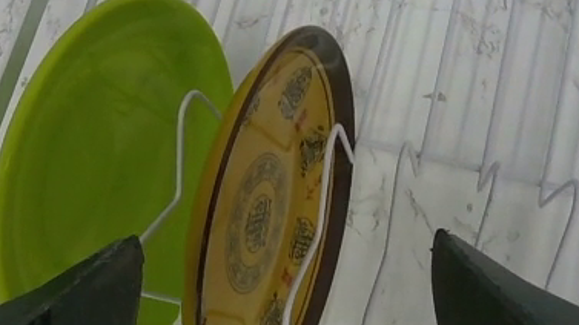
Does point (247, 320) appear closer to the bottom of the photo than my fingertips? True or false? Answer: True.
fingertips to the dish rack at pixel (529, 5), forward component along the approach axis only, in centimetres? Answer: Roughly 20.3 centimetres ahead of the tips.
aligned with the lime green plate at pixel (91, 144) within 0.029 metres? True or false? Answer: false
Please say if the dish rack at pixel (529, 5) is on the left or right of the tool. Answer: Pretty sure it's right.
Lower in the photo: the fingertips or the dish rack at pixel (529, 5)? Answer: In the photo, the fingertips appear lower than the dish rack at pixel (529, 5).
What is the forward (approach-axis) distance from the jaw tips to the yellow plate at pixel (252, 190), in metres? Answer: 0.057 metres in the pointing direction.
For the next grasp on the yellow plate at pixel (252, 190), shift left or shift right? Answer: Looks like left.
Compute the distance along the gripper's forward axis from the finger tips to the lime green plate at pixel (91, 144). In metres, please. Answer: Estimated 0.056 metres.
